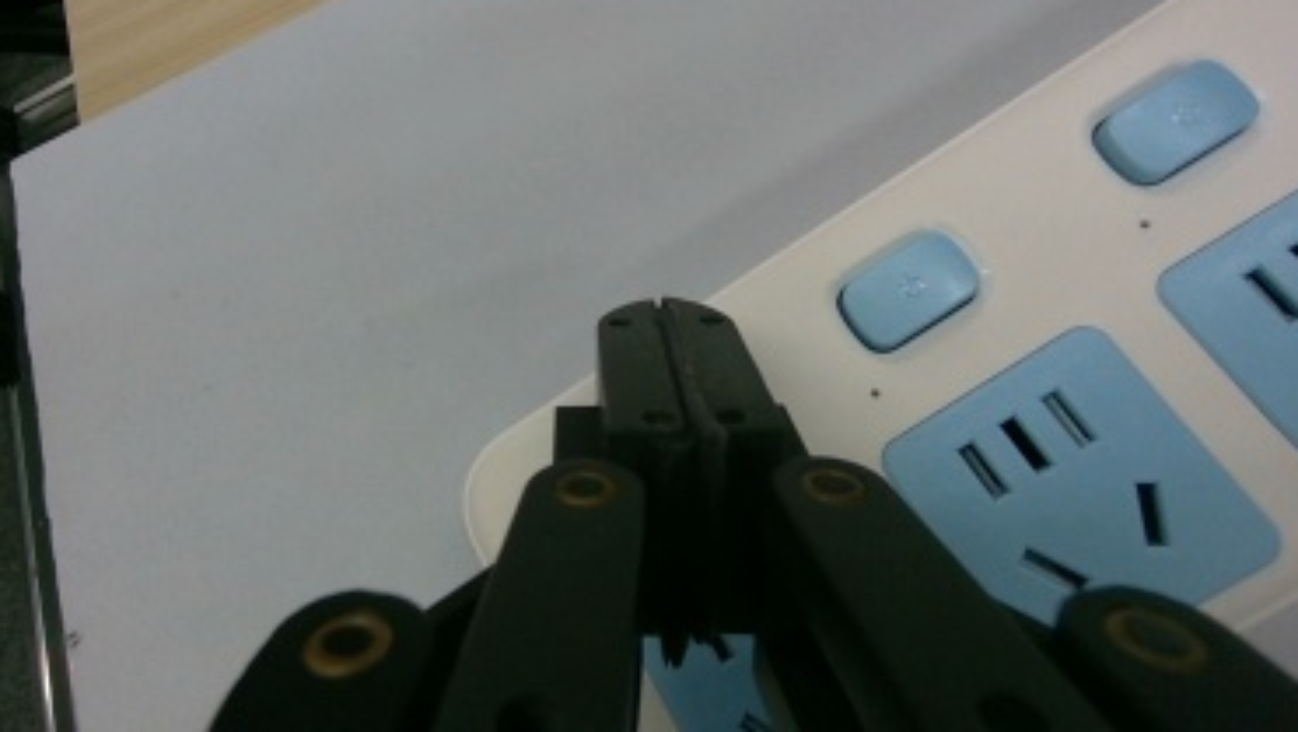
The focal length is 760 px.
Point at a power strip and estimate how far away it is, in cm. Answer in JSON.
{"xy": [1124, 208], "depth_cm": 10.2}
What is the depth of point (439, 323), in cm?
15.9
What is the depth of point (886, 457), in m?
0.10
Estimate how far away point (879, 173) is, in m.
0.14
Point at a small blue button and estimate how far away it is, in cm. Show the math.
Pixel: (1187, 113)
Edge pixels: (1111, 163), (1241, 81)
Size in the image = √((1241 - 1111)² + (163 - 81)²) = 154 px
Actual size ≈ 1.9 cm
Depth = focal length × actual size / size in the image = 760 × 1.9 / 154 = 9.4 cm
